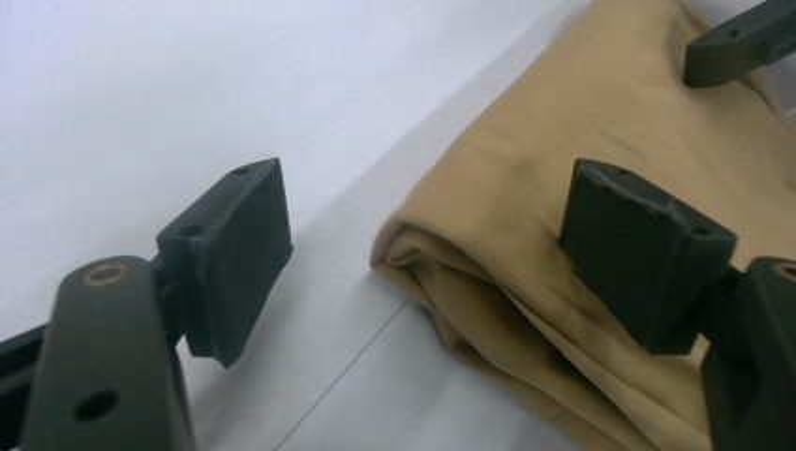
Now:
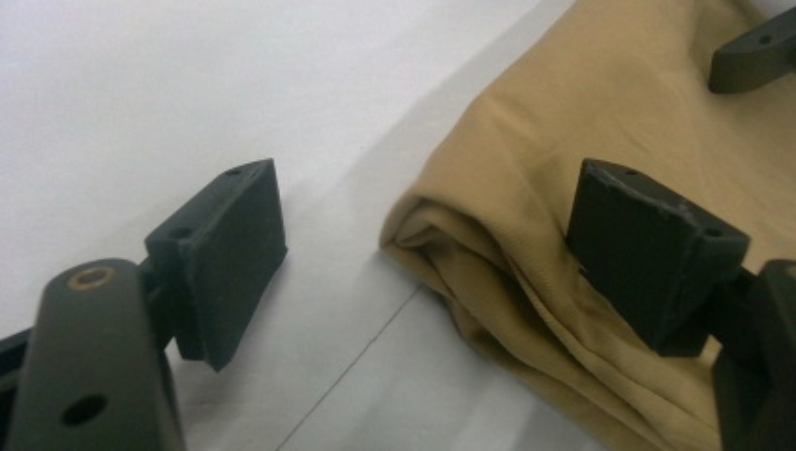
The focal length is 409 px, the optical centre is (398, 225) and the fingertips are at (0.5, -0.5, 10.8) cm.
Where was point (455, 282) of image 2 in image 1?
[437, 297]
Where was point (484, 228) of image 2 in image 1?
[463, 248]
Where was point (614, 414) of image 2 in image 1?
[585, 416]
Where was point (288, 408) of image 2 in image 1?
[287, 411]
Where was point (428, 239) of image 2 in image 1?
[414, 259]
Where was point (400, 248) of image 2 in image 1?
[389, 267]
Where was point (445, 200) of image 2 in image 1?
[426, 225]
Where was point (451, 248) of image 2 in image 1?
[433, 268]
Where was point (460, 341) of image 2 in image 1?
[443, 350]
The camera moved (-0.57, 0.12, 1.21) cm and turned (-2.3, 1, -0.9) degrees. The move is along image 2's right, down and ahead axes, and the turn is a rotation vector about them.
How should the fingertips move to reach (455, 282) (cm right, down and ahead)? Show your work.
In image 1: (437, 297)
Lens distortion: small
With the camera's turn undone = (437, 297) rotated by (2.3, -1, 0.9) degrees = (429, 281)
Disparity in x = 429 - 455 = -26 px
Pixels from centre = 429 - 398 = 31 px
Depth = (focal length × move right - pixels from centre × move ahead) / disparity = (409 × (-0.57) - 31 × 1.21) / (-26) = (-233.13 - 37.51) / (-26) = -270.64 / (-26) = 10.4 cm
Right of the camera = (x - centre x) × depth / focal length = (455 - 398) × 10.4 / 409 = 1.4 cm
Down from the camera = (y - centre y) × depth / focal length = (282 - 225) × 10.4 / 409 = 1.4 cm
Offset = (right, down, depth) - fingertips = (1.4, 1.4, 10.4) - (0.5, -0.5, 10.8) = (0.9, 1.9, -0.4) cm
Between the fingers? maybe
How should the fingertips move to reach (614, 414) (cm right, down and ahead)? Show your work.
In image 1: (585, 416)
Lens distortion: small
With the camera's turn undone = (585, 416) rotated by (2.3, -1, 0.9) degrees = (570, 398)
Disparity in x = 570 - 614 = -44 px
Pixels from centre = 570 - 398 = 172 px
Depth = (focal length × move right - pixels from centre × move ahead) / disparity = (409 × (-0.57) - 172 × 1.21) / (-44) = (-233.13 - 208.12) / (-44) = -441.25 / (-44) = 10.0 cm
Right of the camera = (x - centre x) × depth / focal length = (614 - 398) × 10.0 / 409 = 5.3 cm
Down from the camera = (y - centre y) × depth / focal length = (414 - 225) × 10.0 / 409 = 4.6 cm
Offset = (right, down, depth) - fingertips = (5.3, 4.6, 10.0) - (0.5, -0.5, 10.8) = (4.8, 5.1, -0.8) cm
Between the fingers? no
